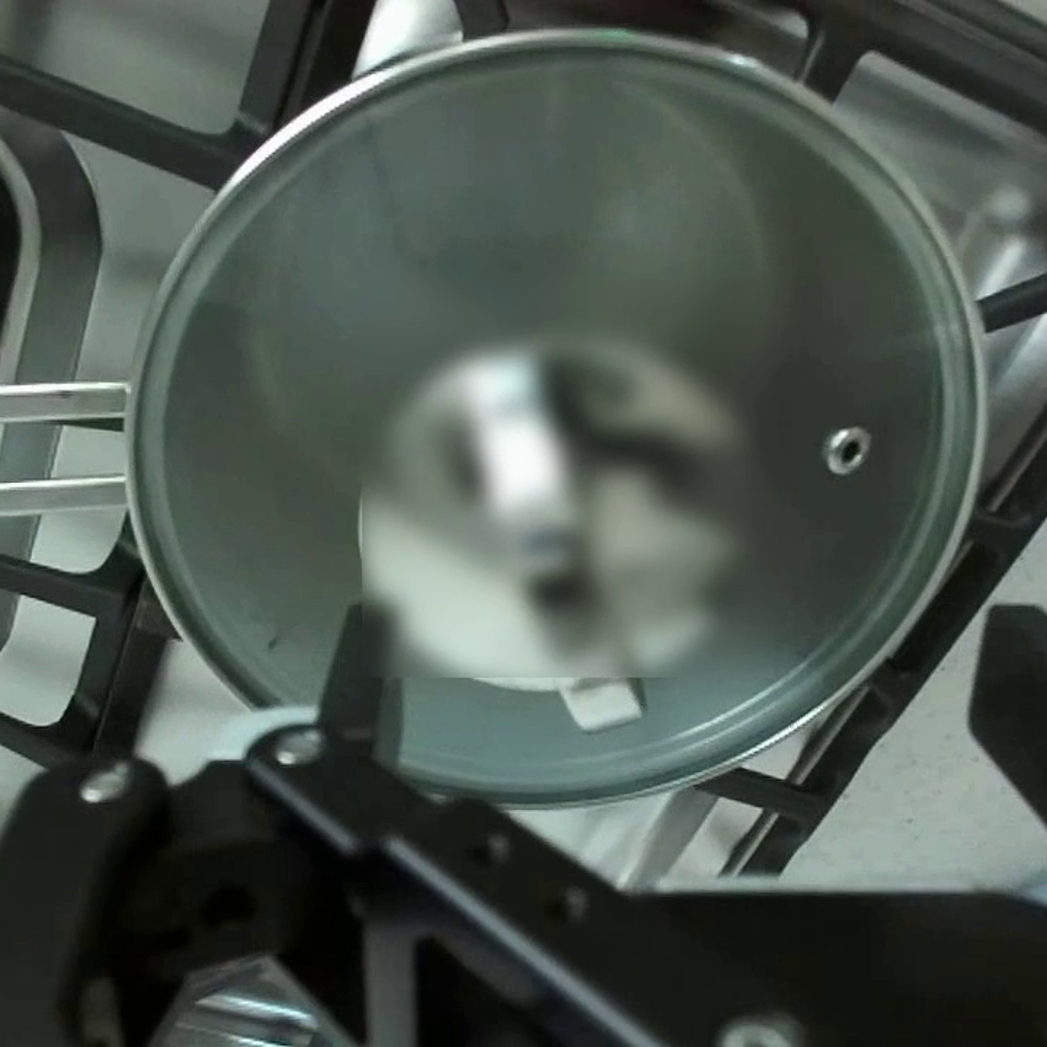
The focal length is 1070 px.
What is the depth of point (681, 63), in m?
0.176
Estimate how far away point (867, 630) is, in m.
0.245
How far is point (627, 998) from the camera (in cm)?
7.2
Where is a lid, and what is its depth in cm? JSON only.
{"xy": [573, 208], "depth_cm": 19.8}
